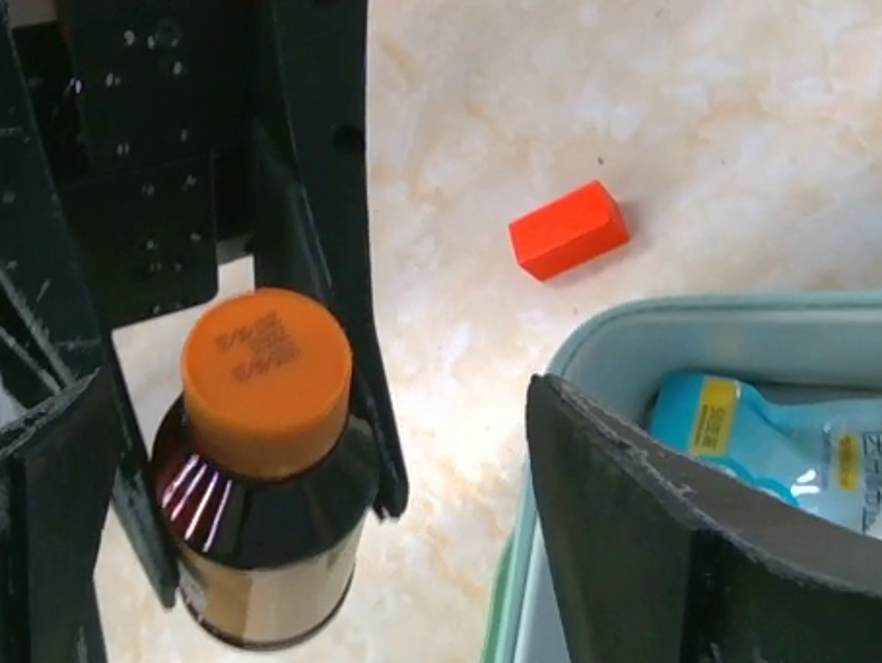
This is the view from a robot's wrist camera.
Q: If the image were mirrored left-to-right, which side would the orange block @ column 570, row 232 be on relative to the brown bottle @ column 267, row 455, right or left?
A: left
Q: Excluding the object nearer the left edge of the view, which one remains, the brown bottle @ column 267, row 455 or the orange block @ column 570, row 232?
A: the orange block
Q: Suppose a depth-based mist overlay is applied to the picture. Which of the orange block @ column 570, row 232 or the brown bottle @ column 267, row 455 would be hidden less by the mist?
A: the brown bottle
